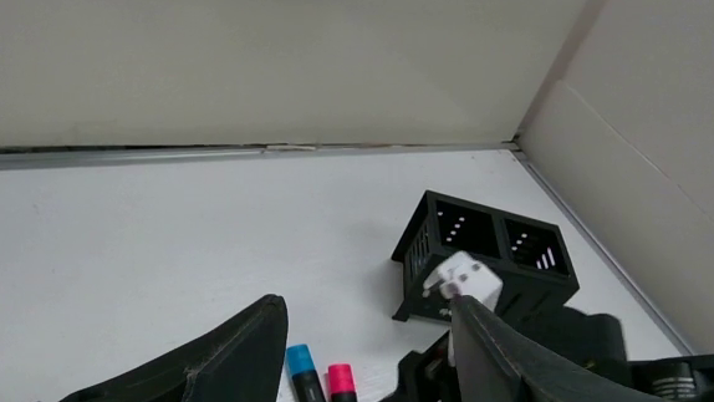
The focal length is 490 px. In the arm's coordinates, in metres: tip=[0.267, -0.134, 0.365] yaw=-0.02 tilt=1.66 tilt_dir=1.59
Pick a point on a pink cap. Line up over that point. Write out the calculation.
Pink cap: at (341, 378)
Going straight down, the gripper lands: below the picture
Gap right in the picture ≈ 0.070 m
Gap up in the picture ≈ 0.170 m
Picture right, in the arm's axes = (cos(yaw), sin(yaw)) = (cos(-0.02), sin(-0.02)) = (1.000, -0.020)
Picture up, in the arm's axes = (-sin(yaw), cos(yaw)) = (0.020, 1.000)
Move = gap right × picture right + gap up × picture up = 0.070 × (1.000, -0.020) + 0.170 × (0.020, 1.000) = (0.073, 0.169) m
Goal = tip + move = (0.267, -0.134) + (0.073, 0.169) = (0.340, 0.035) m
Length of the move = √(0.073² + 0.169²) = 0.184 m
Lined up before the move (within 0.02 m)? 0.184 ≥ 0.02, so no
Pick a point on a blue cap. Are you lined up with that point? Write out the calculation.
Blue cap: at (300, 360)
Going straight down, the gripper lands: below the picture
Gap right in the picture ≈ 0.024 m
Gap up in the picture ≈ 0.185 m
Picture right, in the arm's axes = (cos(yaw), sin(yaw)) = (cos(-0.02), sin(-0.02)) = (1.000, -0.020)
Picture up, in the arm's axes = (-sin(yaw), cos(yaw)) = (0.020, 1.000)
Move = gap right × picture right + gap up × picture up = 0.024 × (1.000, -0.020) + 0.185 × (0.020, 1.000) = (0.028, 0.185) m
Goal = tip + move = (0.267, -0.134) + (0.028, 0.185) = (0.295, 0.051) m
Length of the move = √(0.028² + 0.185²) = 0.187 m
Lined up (within 0.02 m)? 0.187 ≥ 0.02, so no
